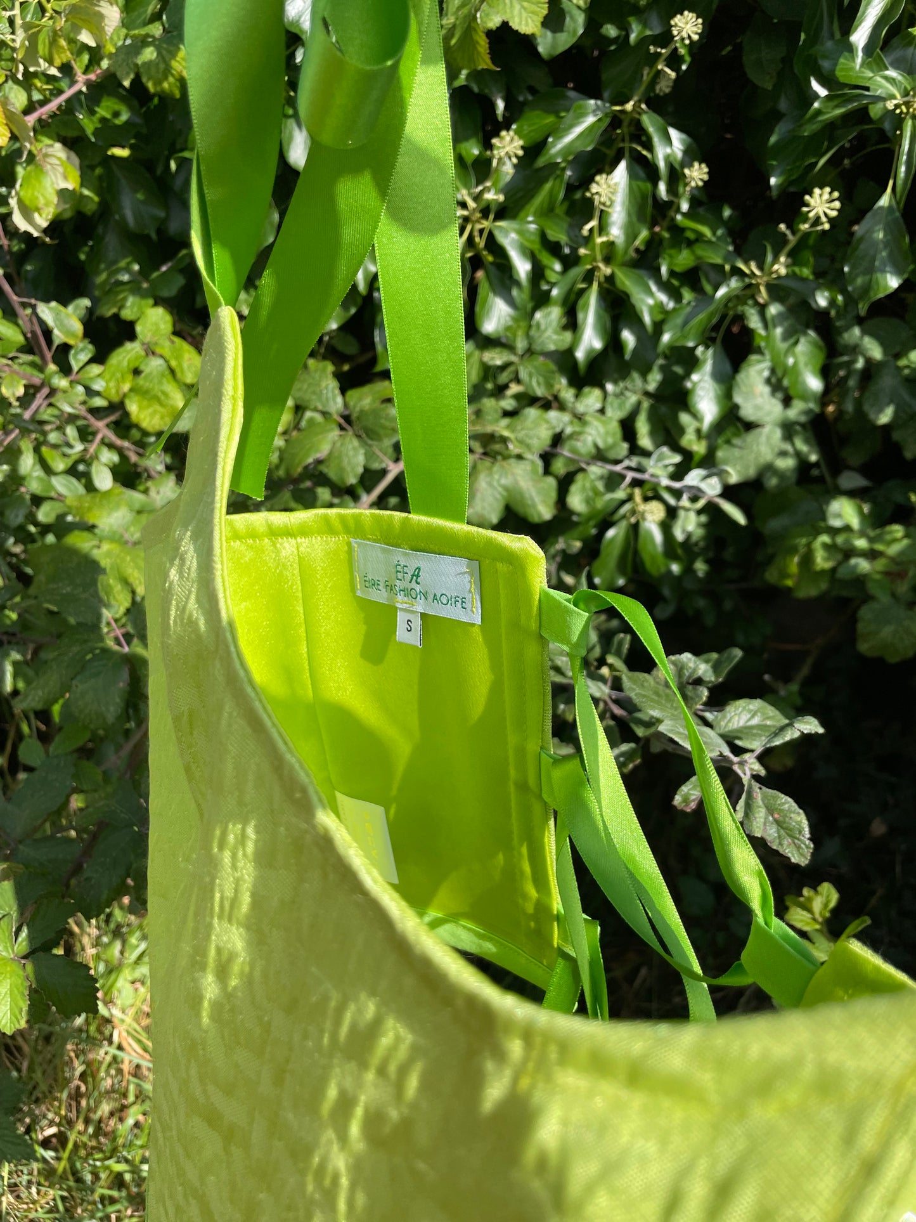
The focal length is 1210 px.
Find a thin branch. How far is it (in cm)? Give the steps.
Location: (640, 475)
Endpoints: (549, 449), (727, 502)
Size in pixels = √((727 - 549)² + (502 - 449)²) = 186 px
Real size ≈ 11.5 cm
Depth = focal length · real size / size in pixels = 1210 · 11.5 / 186 = 74.8 cm
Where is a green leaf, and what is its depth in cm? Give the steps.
Location: (761, 725)
Endpoints: (712, 720), (822, 730)
Size in pixels = √((822 - 712)² + (730 - 720)²) = 110 px
Real size ≈ 5.7 cm
Depth = focal length · real size / size in pixels = 1210 · 5.7 / 110 = 62.7 cm
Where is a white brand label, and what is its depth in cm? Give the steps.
Location: (418, 581)
Endpoints: (353, 562), (479, 598)
Size in pixels = √((479 - 353)² + (598 - 562)²) = 131 px
Real size ≈ 5.2 cm
Depth = focal length · real size / size in pixels = 1210 · 5.2 / 131 = 48.0 cm
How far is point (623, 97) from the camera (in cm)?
73.4
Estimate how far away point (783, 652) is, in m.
1.026
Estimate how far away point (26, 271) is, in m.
0.810
